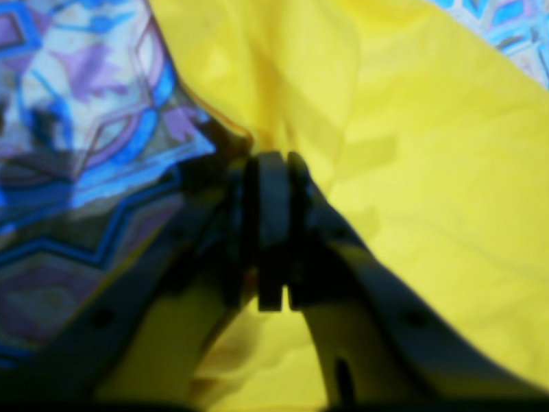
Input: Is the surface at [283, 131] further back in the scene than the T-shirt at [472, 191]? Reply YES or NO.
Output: NO
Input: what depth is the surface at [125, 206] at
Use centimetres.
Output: 11.3 cm
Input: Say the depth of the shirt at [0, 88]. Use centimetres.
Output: 9.6 cm
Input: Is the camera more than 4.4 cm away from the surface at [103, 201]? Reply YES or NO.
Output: YES
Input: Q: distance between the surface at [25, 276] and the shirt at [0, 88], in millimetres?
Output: 52 mm
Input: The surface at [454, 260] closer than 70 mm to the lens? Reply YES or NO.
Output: NO
